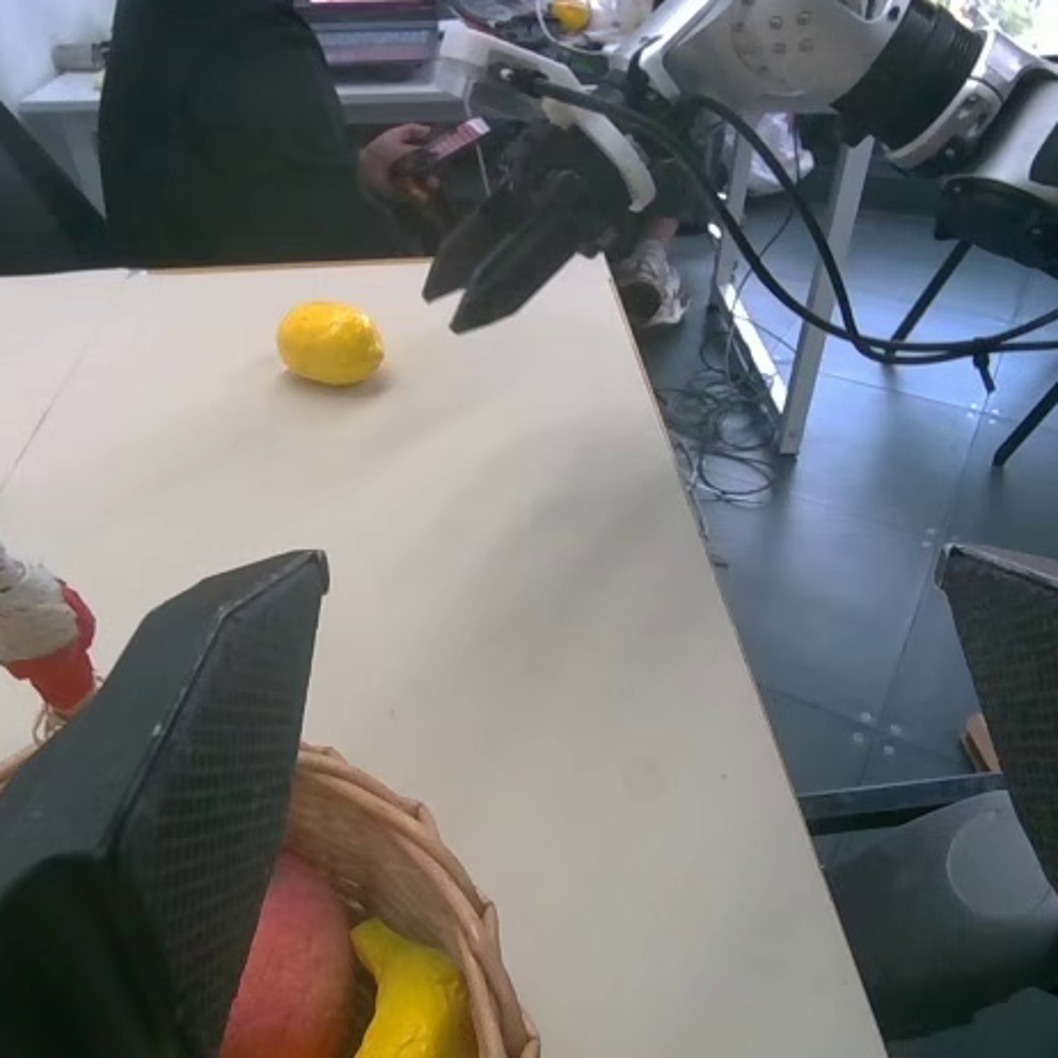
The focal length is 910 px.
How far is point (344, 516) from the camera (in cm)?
48.7
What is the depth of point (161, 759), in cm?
6.1
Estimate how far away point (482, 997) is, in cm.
21.3
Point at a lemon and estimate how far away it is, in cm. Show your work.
Location: (330, 342)
Endpoints: (278, 342), (381, 342)
Size in the image = 381 - 278 = 103 px
Physical size ≈ 6.6 cm
Distance from the camera = focal length × physical size / size in the image = 910 × 6.6 / 103 = 58.3 cm
